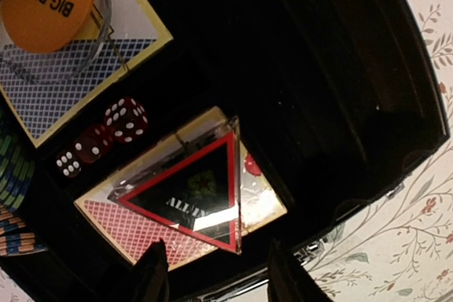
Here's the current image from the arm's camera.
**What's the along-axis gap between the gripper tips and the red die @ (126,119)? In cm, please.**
4.3 cm

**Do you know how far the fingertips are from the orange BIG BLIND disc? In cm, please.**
12.2 cm

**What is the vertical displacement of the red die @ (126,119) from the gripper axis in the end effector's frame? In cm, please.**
up 3.6 cm

